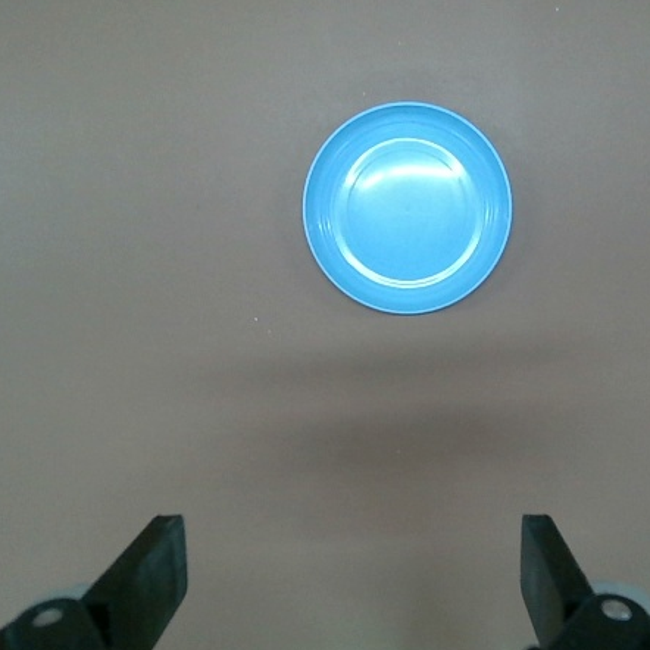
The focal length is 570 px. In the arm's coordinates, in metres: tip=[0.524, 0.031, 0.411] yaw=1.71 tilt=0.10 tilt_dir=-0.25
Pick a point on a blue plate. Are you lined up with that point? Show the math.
Blue plate: at (408, 209)
Spot straight below the gripper: (397, 301)
Offset right in the picture ≈ 0.011 m
Offset up in the picture ≈ 0.088 m
Picture right, in the arm's axes = (cos(yaw), sin(yaw)) = (cos(1.71), sin(1.71)) = (-0.139, 0.990)
Picture up, in the arm's axes = (-sin(yaw), cos(yaw)) = (-0.990, -0.139)
Move = offset right * picture right + offset up * picture up = 0.011 * (-0.139, 0.990) + 0.088 * (-0.990, -0.139) = (-0.089, -0.001) m
New position = tip + move = (0.524, 0.031) + (-0.089, -0.001) = (0.435, 0.030) m
Distance to move = sqrt((-0.089)^2 + (-0.001)^2) = 0.089 m
Lined up (within 0.02 m)? 0.089 >= 0.02, so no
